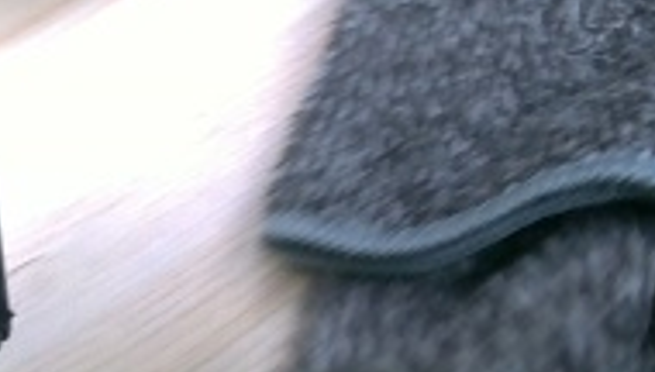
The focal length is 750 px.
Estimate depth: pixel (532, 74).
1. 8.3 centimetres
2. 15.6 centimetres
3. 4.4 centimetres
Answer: 2
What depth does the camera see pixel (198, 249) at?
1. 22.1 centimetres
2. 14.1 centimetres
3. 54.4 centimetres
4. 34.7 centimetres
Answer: 2
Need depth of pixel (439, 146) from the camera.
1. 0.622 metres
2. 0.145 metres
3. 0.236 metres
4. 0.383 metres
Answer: 2
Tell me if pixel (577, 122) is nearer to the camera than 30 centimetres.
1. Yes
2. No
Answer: 1
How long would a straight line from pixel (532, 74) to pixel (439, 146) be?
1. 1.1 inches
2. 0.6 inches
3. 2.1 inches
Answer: 1
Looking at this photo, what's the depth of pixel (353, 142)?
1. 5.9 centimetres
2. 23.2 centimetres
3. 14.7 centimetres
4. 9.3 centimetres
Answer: 3
